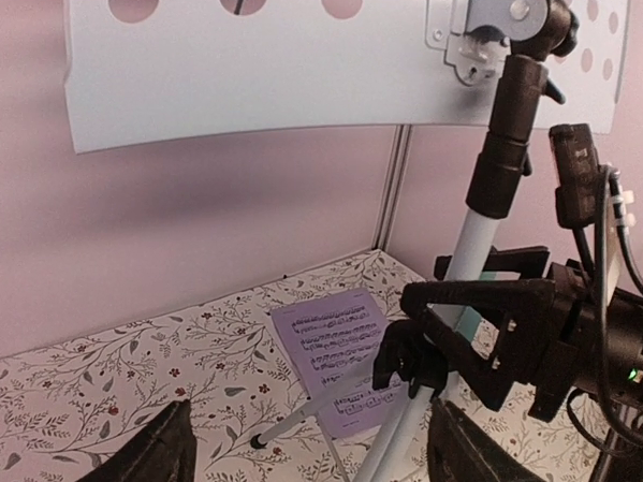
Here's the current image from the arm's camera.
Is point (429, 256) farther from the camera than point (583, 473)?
yes

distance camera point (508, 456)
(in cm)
6.3

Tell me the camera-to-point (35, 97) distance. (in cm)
34.8

